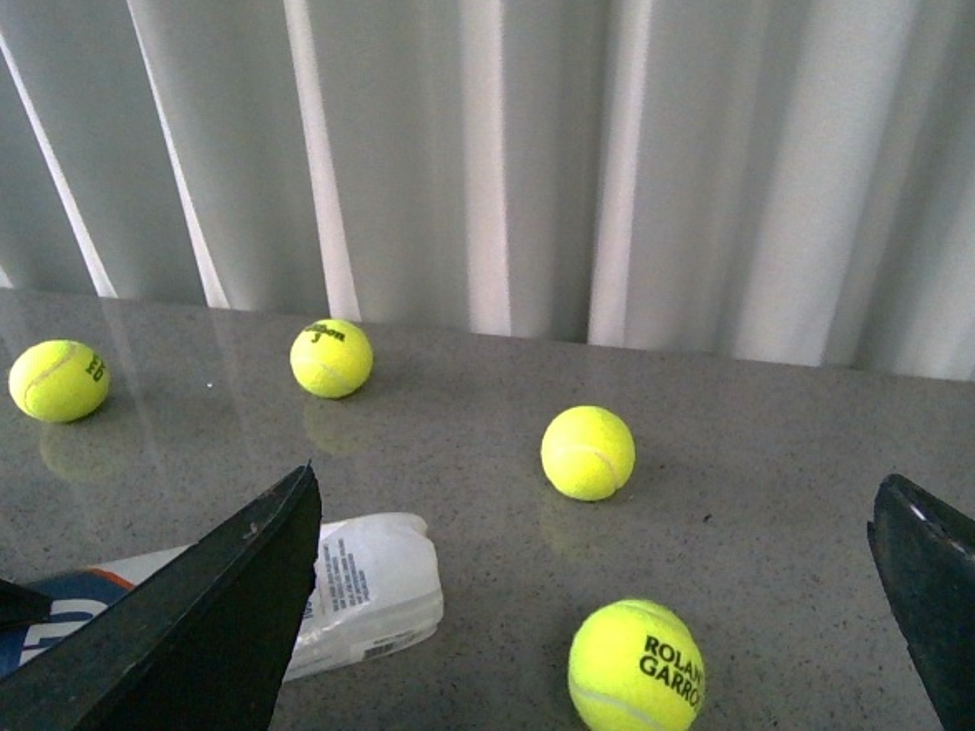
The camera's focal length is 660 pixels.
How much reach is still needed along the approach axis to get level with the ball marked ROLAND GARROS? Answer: 109mm forward.
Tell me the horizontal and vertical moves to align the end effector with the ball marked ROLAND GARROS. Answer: 39mm to the right and 210mm down, then it's aligned.
